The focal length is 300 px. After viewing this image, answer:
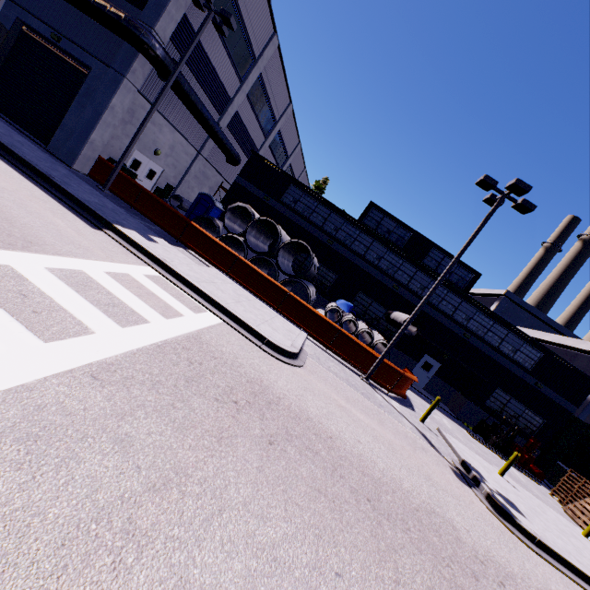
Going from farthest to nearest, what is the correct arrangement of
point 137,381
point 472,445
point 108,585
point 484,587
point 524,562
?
point 472,445 > point 524,562 > point 484,587 > point 137,381 > point 108,585

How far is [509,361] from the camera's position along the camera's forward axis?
69.4ft

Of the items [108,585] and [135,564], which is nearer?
[108,585]

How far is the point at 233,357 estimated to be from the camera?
702 centimetres

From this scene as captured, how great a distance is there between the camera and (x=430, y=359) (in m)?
23.8

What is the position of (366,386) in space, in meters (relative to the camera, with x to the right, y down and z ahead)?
(3.01, 3.87, 12.45)

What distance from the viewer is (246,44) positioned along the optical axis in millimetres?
19703

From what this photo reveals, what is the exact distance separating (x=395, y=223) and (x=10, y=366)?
2556cm

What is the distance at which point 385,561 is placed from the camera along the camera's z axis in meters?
4.12

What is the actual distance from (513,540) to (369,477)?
5.36 metres

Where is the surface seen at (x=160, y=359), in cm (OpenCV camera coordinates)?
(-230, 111, 505)

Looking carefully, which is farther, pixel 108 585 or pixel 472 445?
pixel 472 445

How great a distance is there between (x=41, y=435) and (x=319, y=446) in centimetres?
449

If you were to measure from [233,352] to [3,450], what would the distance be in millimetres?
4886

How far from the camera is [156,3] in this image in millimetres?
13695

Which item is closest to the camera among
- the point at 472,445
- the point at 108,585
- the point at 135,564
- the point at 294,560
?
the point at 108,585

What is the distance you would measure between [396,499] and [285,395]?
301 centimetres

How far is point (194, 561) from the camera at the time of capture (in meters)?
2.62

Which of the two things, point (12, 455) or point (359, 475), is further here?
point (359, 475)

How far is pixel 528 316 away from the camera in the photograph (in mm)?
40188

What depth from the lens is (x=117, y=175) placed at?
1501cm

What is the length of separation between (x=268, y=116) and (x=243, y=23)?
9.31 meters

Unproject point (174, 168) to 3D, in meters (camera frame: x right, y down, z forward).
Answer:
(-8.52, -8.98, 20.89)
